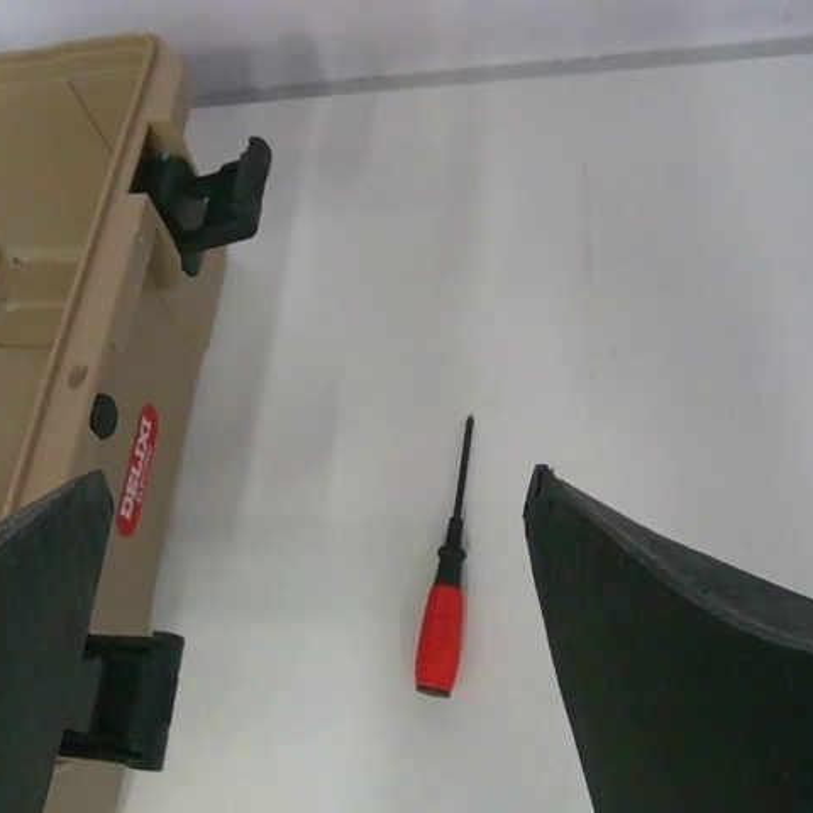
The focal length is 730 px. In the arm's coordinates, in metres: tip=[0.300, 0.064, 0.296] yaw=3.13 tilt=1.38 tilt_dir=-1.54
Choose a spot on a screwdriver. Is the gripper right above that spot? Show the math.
Screwdriver: pixel (441, 636)
Spot straight below the gripper: (434, 669)
Error right in the picture ≈ 0.005 m
Error up in the picture ≈ 0.017 m
Picture right, in the arm's axes = (cos(yaw), sin(yaw)) = (cos(3.13), sin(3.13)) = (-1.000, 0.012)
Picture up, in the arm's axes = (-sin(yaw), cos(yaw)) = (-0.012, -1.000)
Move = error right × picture right + error up × picture up = 0.005 × (-1.000, 0.012) + 0.017 × (-0.012, -1.000) = (-0.005, -0.017) m
Target = tip + move = (0.300, 0.064) + (-0.005, -0.017) = (0.295, 0.047) m
Distance to move = √((-0.005)² + (-0.017)²) = 0.018 m
Lined up (within 0.02 m)? 0.018 < 0.02, so yes
